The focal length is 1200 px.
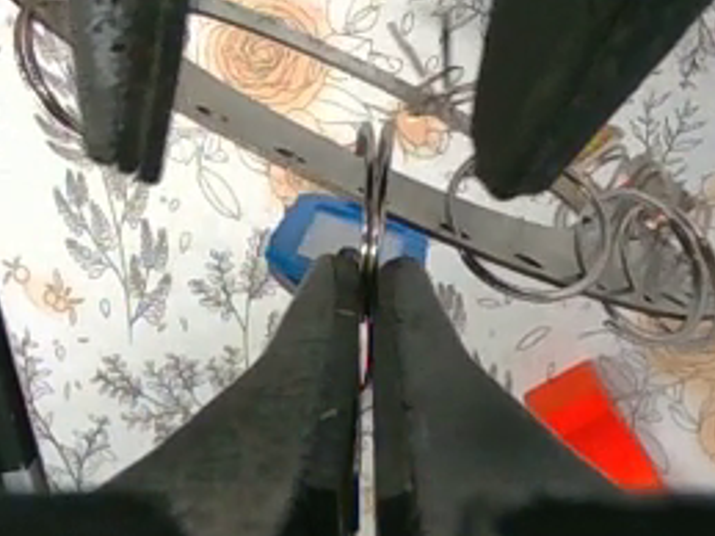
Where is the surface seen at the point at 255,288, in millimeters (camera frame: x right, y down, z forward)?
(-34, 6, 409)

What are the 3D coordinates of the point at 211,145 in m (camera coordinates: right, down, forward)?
(-0.048, -0.041, 0.394)

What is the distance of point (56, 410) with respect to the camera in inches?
16.84

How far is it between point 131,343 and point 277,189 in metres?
0.076

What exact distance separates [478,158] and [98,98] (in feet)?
0.129

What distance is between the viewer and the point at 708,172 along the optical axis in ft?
1.275

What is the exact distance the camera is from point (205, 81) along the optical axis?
0.386m

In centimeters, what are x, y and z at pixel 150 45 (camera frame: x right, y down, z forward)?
(-1.6, -1.7, 9.2)

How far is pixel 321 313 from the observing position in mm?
119

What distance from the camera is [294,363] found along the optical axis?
0.105 meters

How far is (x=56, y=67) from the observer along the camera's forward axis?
0.387 metres

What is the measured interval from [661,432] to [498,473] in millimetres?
353

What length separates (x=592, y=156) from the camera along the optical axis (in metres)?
0.388

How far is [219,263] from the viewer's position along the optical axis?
0.407 meters

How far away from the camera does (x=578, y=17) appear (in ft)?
0.314
